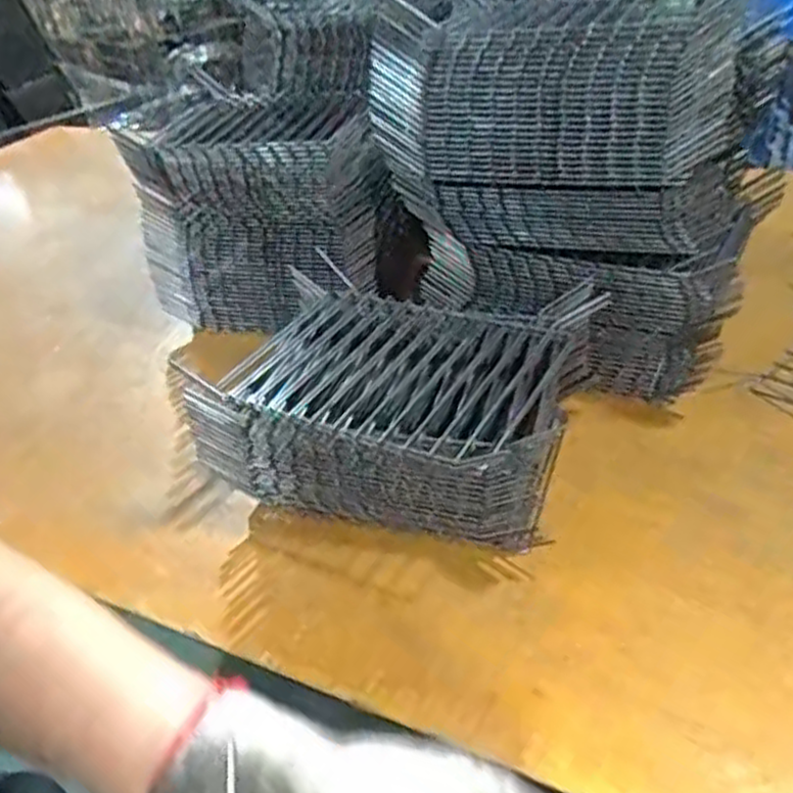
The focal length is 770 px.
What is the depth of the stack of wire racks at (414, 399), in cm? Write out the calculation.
Opposite edges: (171, 355), (564, 430)
True size ~ 35.2 cm
Apparent size = sqrt((564 - 171)**2 + (430 - 355)**2) = 400 px
Distance from the camera = focal length * true size / apparent size = 770 * 35.2 / 400 = 67.8 cm
